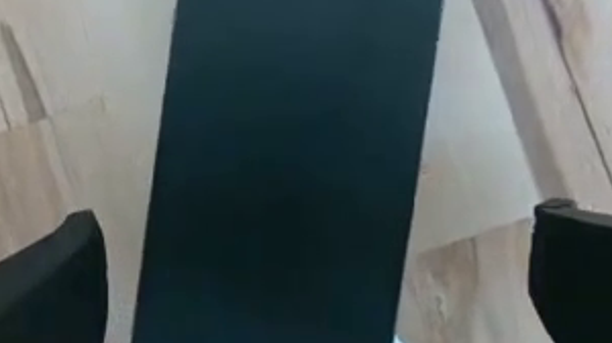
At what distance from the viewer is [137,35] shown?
17.2 centimetres

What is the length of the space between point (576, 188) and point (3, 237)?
15.3 centimetres

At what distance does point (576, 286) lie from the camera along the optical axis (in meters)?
0.091

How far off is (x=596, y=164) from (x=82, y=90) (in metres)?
0.136

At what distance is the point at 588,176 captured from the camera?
7.01 inches

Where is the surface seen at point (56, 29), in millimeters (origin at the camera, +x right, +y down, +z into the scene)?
(-67, -38, 171)

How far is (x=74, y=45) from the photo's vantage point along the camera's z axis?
172 millimetres

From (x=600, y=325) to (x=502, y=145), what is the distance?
9.5 centimetres

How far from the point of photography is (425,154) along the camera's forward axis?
17.6 cm

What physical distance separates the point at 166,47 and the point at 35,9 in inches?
1.47

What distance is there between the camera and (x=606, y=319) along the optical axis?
85mm

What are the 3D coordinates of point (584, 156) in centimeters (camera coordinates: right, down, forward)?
(7.1, -0.4, 17.7)

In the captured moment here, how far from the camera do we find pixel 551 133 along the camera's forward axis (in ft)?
0.580

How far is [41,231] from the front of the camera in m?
0.176

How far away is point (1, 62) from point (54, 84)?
0.052 feet

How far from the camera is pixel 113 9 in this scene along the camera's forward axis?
171 millimetres

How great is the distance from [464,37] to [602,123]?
4.2cm

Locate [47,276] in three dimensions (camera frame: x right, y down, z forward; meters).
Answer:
(-0.030, 0.012, 0.076)
